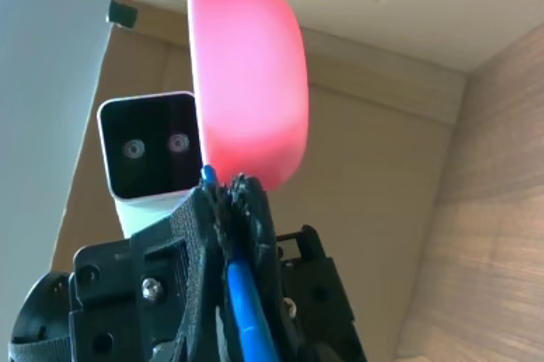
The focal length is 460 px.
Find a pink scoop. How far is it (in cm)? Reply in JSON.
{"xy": [247, 54], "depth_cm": 12.8}
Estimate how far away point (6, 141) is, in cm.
235.8
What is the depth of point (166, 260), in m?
0.141
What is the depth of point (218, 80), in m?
0.126
